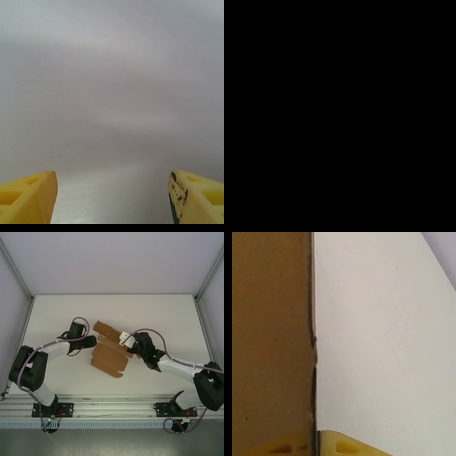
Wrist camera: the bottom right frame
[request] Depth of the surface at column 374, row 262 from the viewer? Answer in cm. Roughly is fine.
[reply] About 40 cm
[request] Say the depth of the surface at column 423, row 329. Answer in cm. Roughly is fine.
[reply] About 42 cm
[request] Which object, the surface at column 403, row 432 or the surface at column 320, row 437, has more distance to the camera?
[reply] The surface at column 403, row 432
